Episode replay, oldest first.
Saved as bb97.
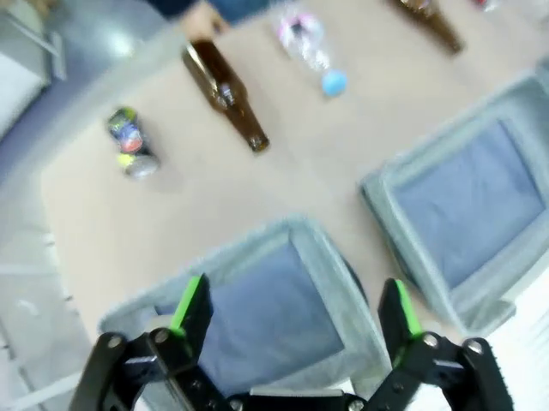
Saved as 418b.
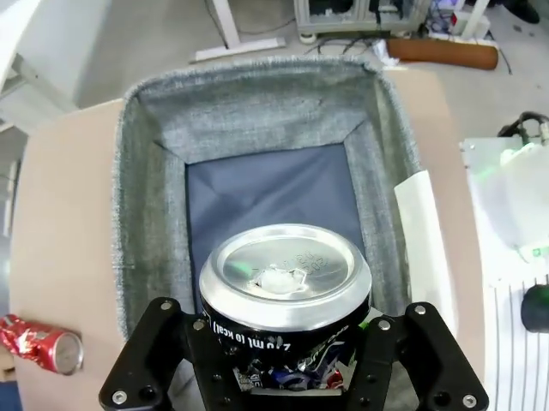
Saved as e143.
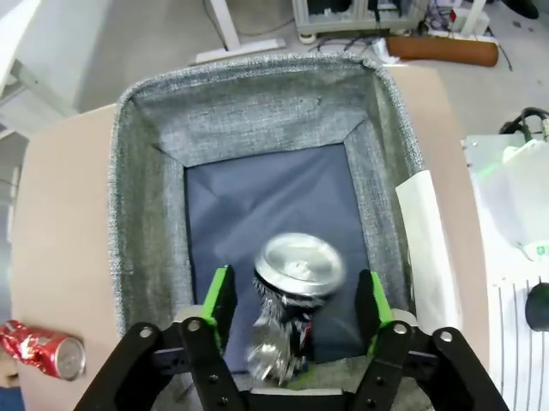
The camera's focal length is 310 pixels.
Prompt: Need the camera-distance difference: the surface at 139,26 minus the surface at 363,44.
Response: 23.6 cm

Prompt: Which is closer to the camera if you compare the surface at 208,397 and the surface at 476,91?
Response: the surface at 208,397

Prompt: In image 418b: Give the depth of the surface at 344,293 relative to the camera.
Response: 10.9 cm

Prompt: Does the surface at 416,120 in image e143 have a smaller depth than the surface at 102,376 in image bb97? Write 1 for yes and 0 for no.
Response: 0

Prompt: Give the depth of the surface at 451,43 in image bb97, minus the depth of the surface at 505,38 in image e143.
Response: -65.3 cm

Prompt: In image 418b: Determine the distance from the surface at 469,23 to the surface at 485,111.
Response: 40.1 cm

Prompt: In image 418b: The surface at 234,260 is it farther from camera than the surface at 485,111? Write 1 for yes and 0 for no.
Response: 0

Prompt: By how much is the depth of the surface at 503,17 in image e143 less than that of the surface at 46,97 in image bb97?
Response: 28.1 cm

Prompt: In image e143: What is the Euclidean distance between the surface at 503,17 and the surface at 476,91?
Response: 75.9 cm

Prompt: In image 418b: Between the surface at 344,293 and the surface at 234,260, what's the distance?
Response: 4.7 cm

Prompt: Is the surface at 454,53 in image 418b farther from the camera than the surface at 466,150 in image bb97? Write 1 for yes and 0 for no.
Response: 1

